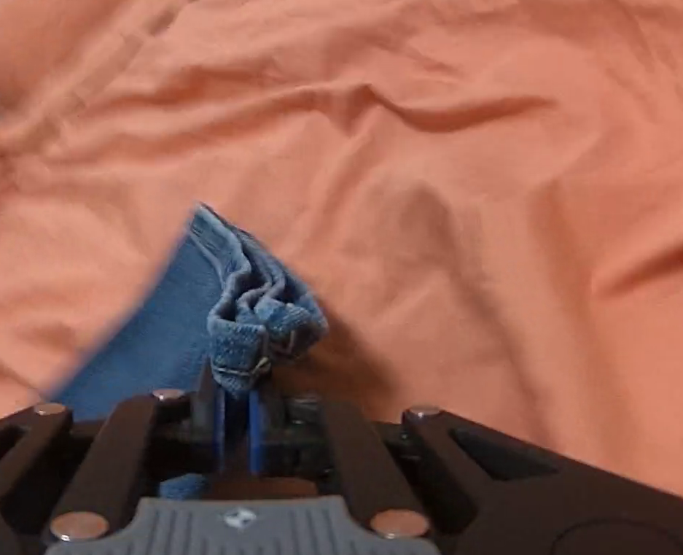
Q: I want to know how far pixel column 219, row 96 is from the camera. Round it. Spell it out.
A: Thirty-eight centimetres.
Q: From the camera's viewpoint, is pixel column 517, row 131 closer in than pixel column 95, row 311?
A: Yes.
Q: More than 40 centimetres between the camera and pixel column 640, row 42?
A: No.
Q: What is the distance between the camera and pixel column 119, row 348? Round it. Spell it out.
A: Twenty-four centimetres.
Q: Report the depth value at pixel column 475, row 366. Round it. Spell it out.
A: Eighteen centimetres.
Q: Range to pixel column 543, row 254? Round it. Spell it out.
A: Sixteen centimetres.
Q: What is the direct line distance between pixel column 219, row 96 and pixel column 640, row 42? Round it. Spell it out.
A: Twenty-nine centimetres.
